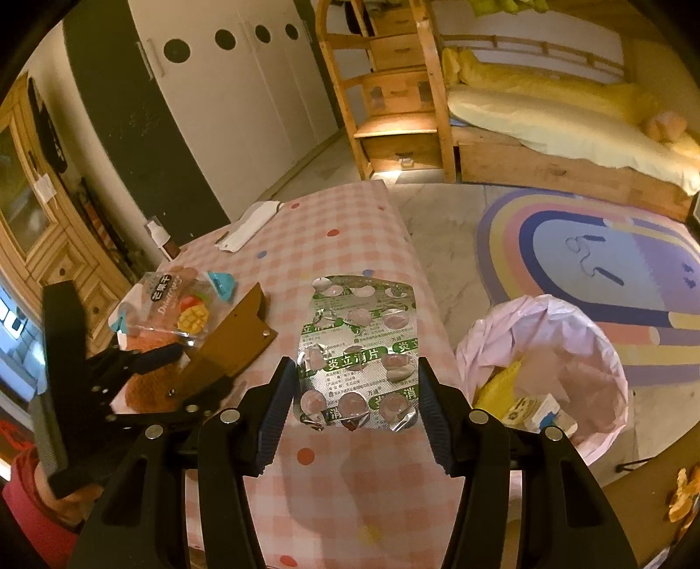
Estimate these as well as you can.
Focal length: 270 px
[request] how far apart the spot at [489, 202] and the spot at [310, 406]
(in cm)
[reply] approximately 112.7 cm
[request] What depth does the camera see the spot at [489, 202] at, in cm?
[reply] approximately 96.7 cm
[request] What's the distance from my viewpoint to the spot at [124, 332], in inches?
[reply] approximately 8.6 in
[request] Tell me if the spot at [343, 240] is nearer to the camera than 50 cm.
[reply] yes
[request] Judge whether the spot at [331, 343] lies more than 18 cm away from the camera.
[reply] no
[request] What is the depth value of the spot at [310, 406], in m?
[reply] approximately 0.110 m
